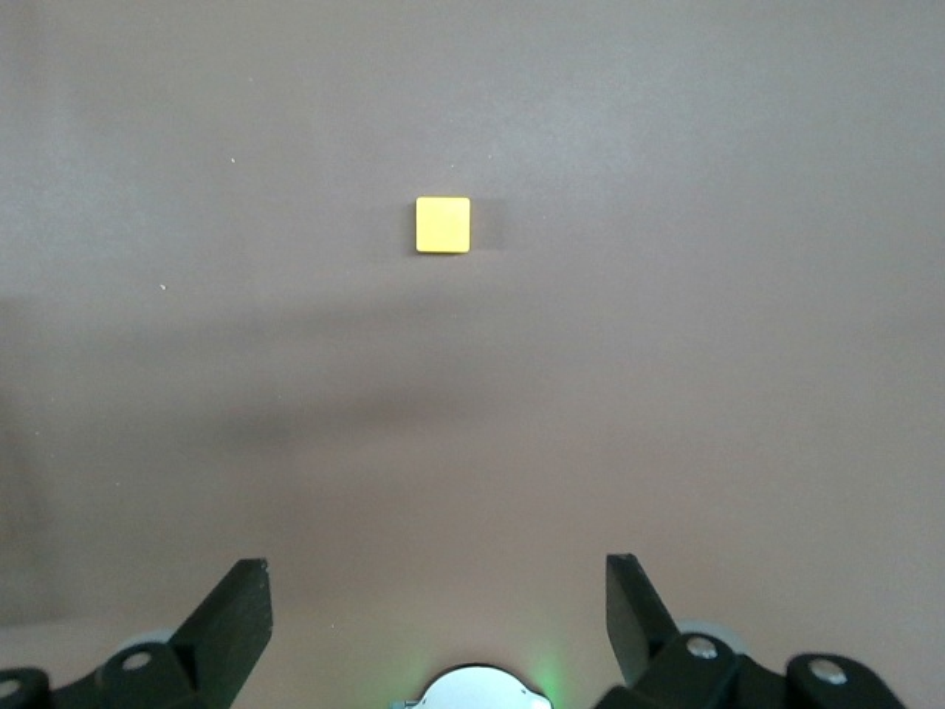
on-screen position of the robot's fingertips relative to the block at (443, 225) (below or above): Below.
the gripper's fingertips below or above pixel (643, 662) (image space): Above.
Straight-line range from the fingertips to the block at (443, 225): 432 millimetres.
